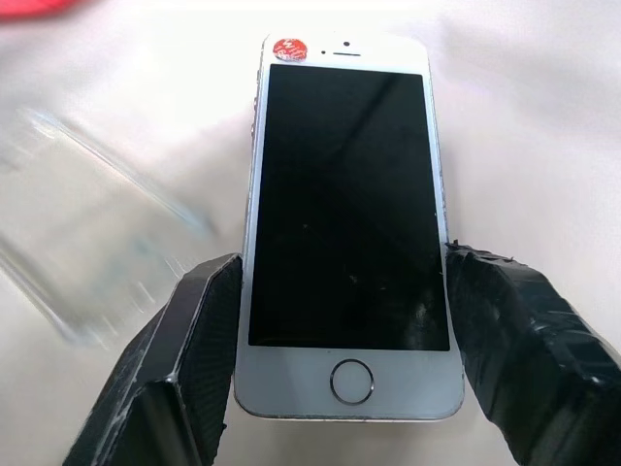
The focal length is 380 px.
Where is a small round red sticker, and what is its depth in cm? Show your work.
Location: (287, 49)
Edges: (273, 49), (307, 49)
Size in pixels = 307 - 273 = 34 px
Real size ≈ 1.1 cm
Depth = focal length * real size / size in pixels = 380 * 1.1 / 34 = 12.3 cm
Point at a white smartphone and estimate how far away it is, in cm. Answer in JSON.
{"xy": [347, 339], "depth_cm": 9.3}
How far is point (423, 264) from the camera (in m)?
0.101
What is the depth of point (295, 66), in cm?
12.6
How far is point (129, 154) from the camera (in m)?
0.178
